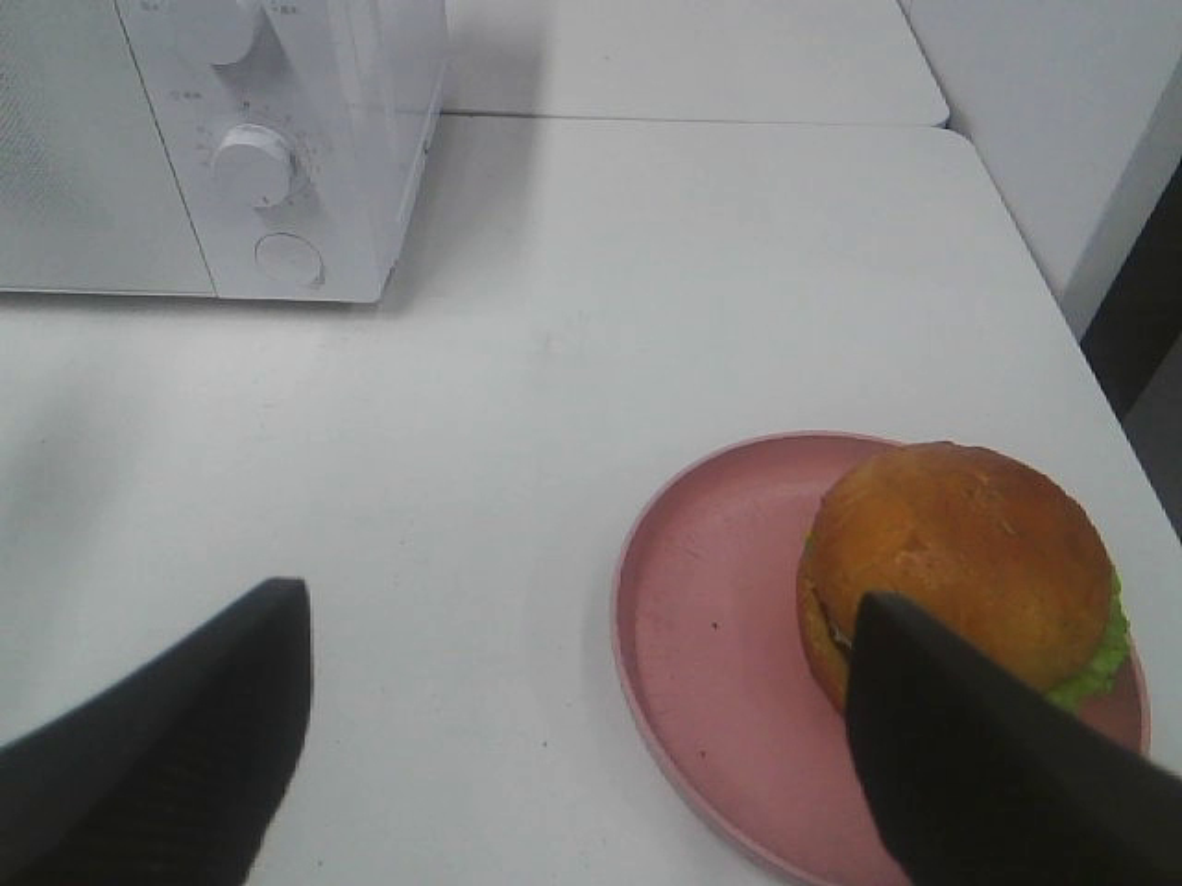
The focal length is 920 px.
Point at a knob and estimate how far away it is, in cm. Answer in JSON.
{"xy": [252, 157], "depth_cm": 44.2}
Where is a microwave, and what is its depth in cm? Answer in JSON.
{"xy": [215, 148], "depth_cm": 45.6}
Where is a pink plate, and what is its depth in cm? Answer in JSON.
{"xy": [735, 720], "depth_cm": 36.1}
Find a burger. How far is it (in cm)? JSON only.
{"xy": [953, 526], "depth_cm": 31.0}
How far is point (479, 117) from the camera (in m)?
0.691
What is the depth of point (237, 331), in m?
0.525
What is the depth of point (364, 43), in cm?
46.7
